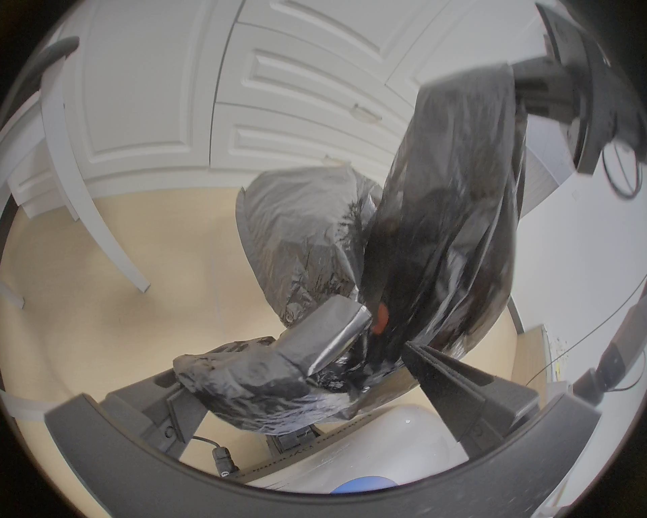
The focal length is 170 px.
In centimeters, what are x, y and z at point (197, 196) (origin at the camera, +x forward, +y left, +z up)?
(43.4, 37.2, 18.6)

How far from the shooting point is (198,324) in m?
0.299

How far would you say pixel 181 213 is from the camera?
387 millimetres

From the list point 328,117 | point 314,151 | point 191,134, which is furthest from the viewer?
point 314,151

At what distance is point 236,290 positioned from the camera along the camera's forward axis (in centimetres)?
37.0

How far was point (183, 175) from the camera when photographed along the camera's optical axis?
1.272ft

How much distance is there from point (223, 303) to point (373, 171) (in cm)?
69.9

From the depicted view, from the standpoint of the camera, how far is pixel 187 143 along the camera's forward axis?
31.5cm

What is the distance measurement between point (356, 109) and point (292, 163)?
0.829 feet

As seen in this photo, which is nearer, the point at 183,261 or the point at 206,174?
the point at 183,261

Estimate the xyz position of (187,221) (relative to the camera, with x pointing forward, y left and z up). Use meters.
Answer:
(0.388, 0.359, 0.102)

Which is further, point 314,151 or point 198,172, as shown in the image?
point 314,151

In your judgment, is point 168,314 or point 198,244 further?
point 198,244

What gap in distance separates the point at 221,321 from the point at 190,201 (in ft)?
1.172

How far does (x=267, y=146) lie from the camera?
0.424 m

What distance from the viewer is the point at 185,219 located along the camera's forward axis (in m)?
0.388

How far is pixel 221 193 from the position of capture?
478mm

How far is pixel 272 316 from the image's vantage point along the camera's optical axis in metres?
0.381

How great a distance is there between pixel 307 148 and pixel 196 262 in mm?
444

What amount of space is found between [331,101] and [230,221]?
0.424 m

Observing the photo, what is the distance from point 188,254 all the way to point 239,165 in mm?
287

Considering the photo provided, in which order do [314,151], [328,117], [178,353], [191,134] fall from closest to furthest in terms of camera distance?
[178,353] → [191,134] → [328,117] → [314,151]

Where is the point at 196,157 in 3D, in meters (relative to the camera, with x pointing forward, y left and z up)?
(0.361, 0.338, 0.271)
